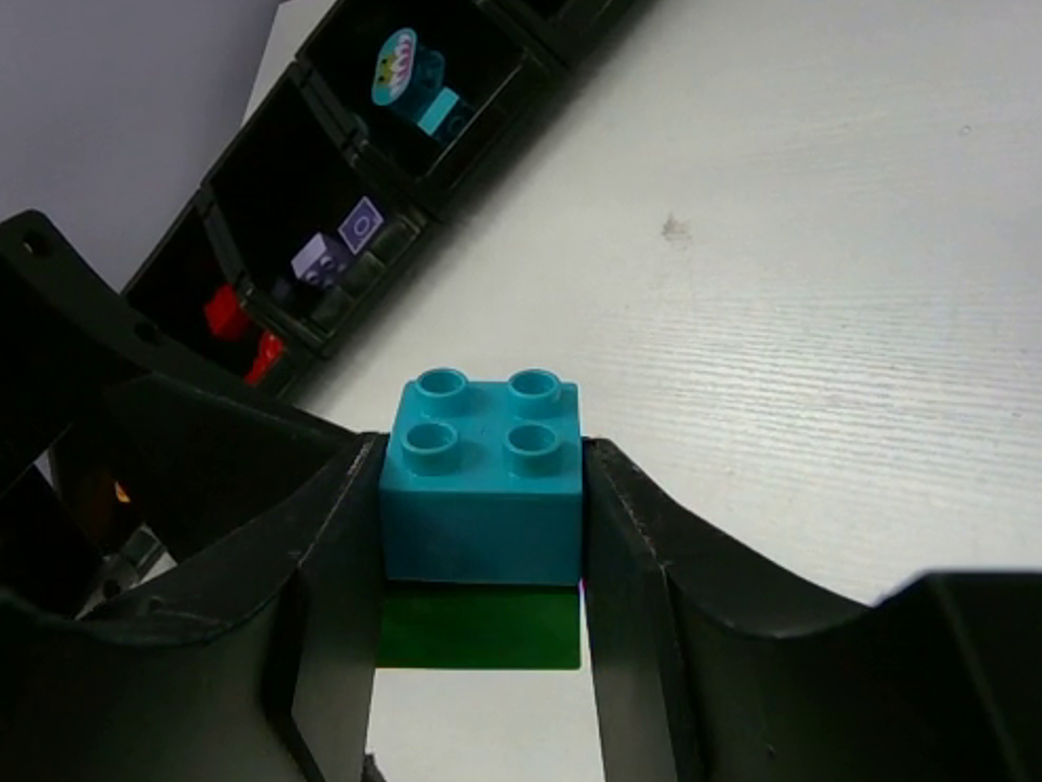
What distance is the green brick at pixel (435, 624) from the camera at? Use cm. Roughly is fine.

14 cm.

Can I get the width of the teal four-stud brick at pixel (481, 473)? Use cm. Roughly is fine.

3 cm.

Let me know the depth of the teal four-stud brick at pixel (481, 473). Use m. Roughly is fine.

0.13 m.

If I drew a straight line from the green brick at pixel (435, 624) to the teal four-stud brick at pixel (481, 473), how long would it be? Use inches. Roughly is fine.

1 in.

